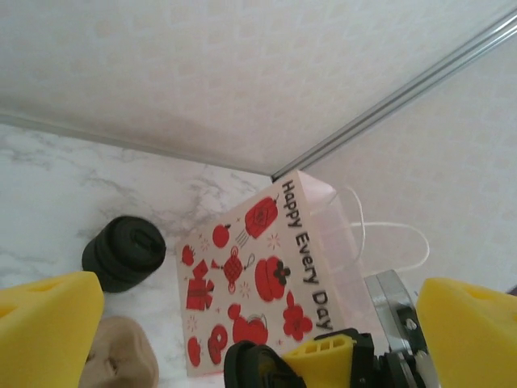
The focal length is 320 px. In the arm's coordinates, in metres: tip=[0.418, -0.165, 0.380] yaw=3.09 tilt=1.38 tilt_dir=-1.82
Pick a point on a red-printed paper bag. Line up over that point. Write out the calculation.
Red-printed paper bag: pixel (266, 276)
Going straight down, the gripper lands: below the picture
Error right in the picture ≈ 0.200 m
Error up in the picture ≈ 0.166 m
Picture right, in the arm's axes = (cos(yaw), sin(yaw)) = (cos(3.09), sin(3.09)) = (-0.999, 0.052)
Picture up, in the arm's axes = (-sin(yaw), cos(yaw)) = (-0.052, -0.999)
Move = error right × picture right + error up × picture up = 0.200 × (-0.999, 0.052) + 0.166 × (-0.052, -0.999) = (-0.208, -0.155) m
New position = tip + move = (0.418, -0.165) + (-0.208, -0.155) = (0.210, -0.320) m
Distance to move = √((-0.208)² + (-0.155)²) = 0.259 m
Lined up already (within 0.02 m)? 0.259 ≥ 0.02, so no
